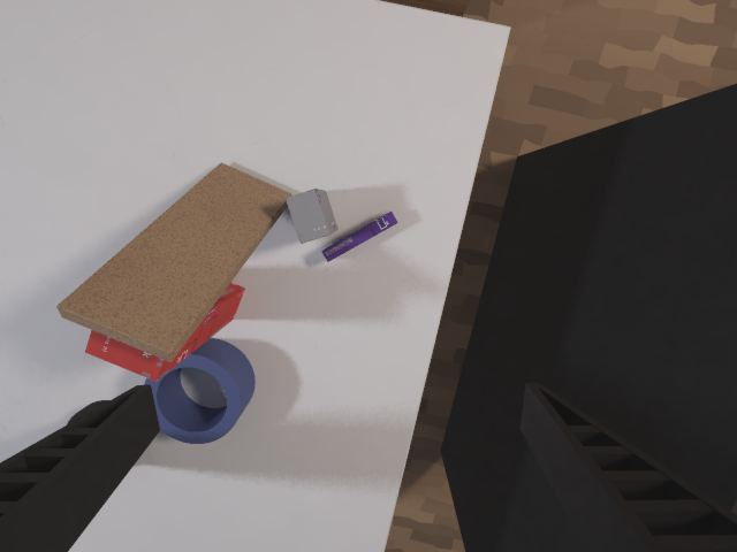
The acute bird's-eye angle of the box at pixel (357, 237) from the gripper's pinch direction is 29°.
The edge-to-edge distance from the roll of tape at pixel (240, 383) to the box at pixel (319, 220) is 6.3 inches.
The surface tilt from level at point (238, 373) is 90°.
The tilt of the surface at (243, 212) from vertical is 35°.
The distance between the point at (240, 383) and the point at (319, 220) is 7.9 inches.
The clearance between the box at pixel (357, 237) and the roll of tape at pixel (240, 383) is 6.0 inches.
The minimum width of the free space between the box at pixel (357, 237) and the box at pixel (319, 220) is 0.4 inches.
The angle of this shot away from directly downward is 11°.
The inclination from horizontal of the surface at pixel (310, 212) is 0°.
